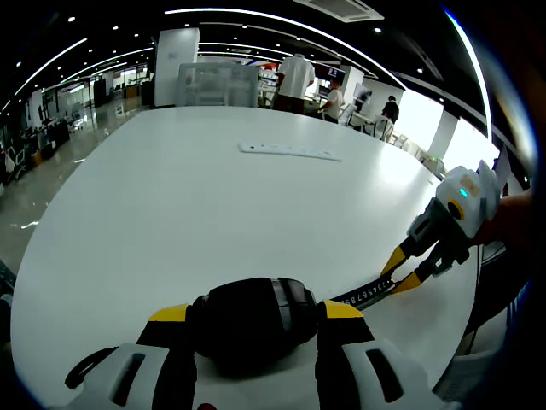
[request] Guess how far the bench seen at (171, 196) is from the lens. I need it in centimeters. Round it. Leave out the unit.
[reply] 25
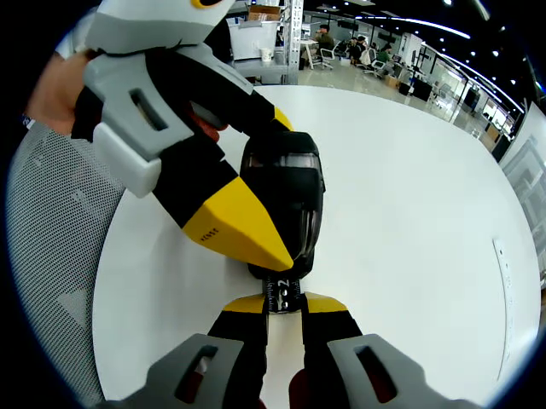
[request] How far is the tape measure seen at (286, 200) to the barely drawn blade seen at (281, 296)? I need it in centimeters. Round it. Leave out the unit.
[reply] 7
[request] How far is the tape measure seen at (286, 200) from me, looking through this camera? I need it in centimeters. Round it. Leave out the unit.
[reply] 8
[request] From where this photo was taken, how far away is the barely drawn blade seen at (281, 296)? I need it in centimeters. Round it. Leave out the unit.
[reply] 11
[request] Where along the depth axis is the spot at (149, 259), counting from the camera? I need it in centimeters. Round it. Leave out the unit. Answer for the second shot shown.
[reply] 13
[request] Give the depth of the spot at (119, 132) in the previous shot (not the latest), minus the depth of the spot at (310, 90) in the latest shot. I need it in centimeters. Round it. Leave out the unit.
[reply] 7
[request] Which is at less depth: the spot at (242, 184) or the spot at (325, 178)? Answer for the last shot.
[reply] spot at (242, 184)
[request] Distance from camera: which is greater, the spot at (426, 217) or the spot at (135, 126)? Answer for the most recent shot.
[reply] spot at (426, 217)
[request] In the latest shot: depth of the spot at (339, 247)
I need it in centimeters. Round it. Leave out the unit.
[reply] 15
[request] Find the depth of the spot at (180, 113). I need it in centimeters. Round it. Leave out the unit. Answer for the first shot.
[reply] 61
